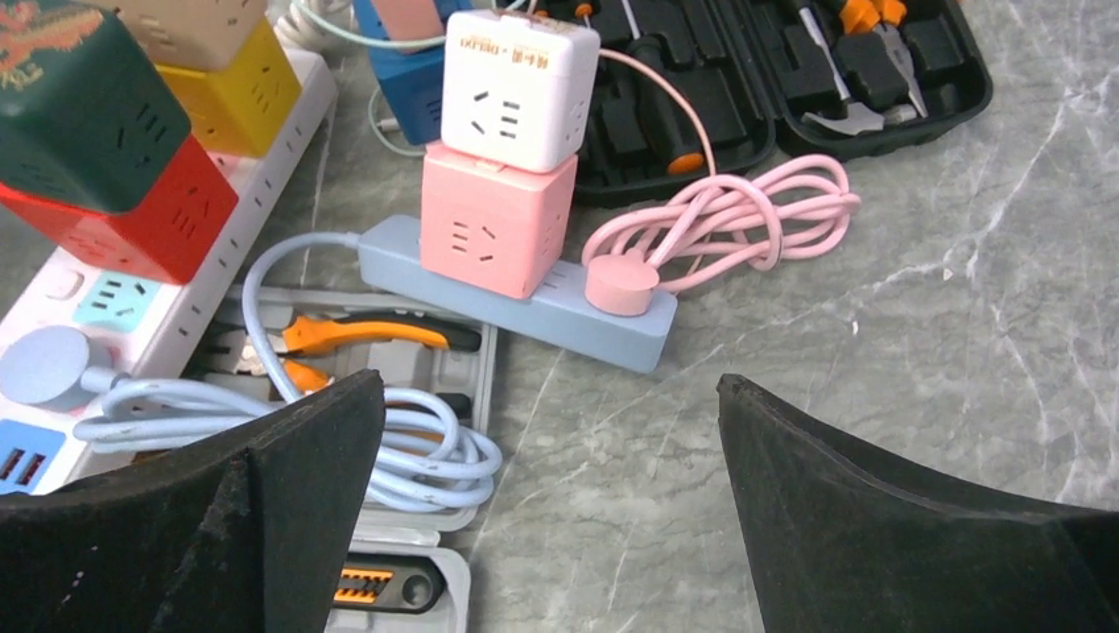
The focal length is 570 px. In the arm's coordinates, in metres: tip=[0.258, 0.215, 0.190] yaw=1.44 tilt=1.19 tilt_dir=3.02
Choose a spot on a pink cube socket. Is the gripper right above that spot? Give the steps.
Pink cube socket: at (495, 210)
Spot straight below the gripper: (567, 450)
Offset right in the picture ≈ -0.030 m
Offset up in the picture ≈ 0.097 m
Picture right, in the arm's axes = (cos(yaw), sin(yaw)) = (cos(1.44), sin(1.44)) = (0.130, 0.991)
Picture up, in the arm's axes = (-sin(yaw), cos(yaw)) = (-0.991, 0.130)
Move = offset right * picture right + offset up * picture up = -0.030 * (0.130, 0.991) + 0.097 * (-0.991, 0.130) = (-0.100, -0.017) m
Goal = tip + move = (0.258, 0.215) + (-0.100, -0.017) = (0.158, 0.198) m
Distance to move = sqrt((-0.100)^2 + (-0.017)^2) = 0.101 m
Lined up (within 0.02 m)? 0.101 >= 0.02, so no
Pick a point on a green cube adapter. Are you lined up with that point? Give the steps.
Green cube adapter: at (95, 124)
Spot straight below the gripper: (567, 450)
Offset right in the picture ≈ -0.168 m
Offset up in the picture ≈ 0.102 m
Picture right, in the arm's axes = (cos(yaw), sin(yaw)) = (cos(1.44), sin(1.44)) = (0.130, 0.991)
Picture up, in the arm's axes = (-sin(yaw), cos(yaw)) = (-0.991, 0.130)
Move = offset right * picture right + offset up * picture up = -0.168 * (0.130, 0.991) + 0.102 * (-0.991, 0.130) = (-0.123, -0.153) m
Goal = tip + move = (0.258, 0.215) + (-0.123, -0.153) = (0.135, 0.062) m
Distance to move = sqrt((-0.123)^2 + (-0.153)^2) = 0.196 m
Lined up (within 0.02 m)? 0.196 >= 0.02, so no
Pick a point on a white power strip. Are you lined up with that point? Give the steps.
White power strip: at (153, 343)
Spot straight below the gripper: (567, 450)
Offset right in the picture ≈ -0.197 m
Offset up in the picture ≈ 0.044 m
Picture right, in the arm's axes = (cos(yaw), sin(yaw)) = (cos(1.44), sin(1.44)) = (0.130, 0.991)
Picture up, in the arm's axes = (-sin(yaw), cos(yaw)) = (-0.991, 0.130)
Move = offset right * picture right + offset up * picture up = -0.197 * (0.130, 0.991) + 0.044 * (-0.991, 0.130) = (-0.069, -0.190) m
Goal = tip + move = (0.258, 0.215) + (-0.069, -0.190) = (0.189, 0.025) m
Distance to move = sqrt((-0.069)^2 + (-0.190)^2) = 0.202 m
Lined up (within 0.02 m)? 0.202 >= 0.02, so no
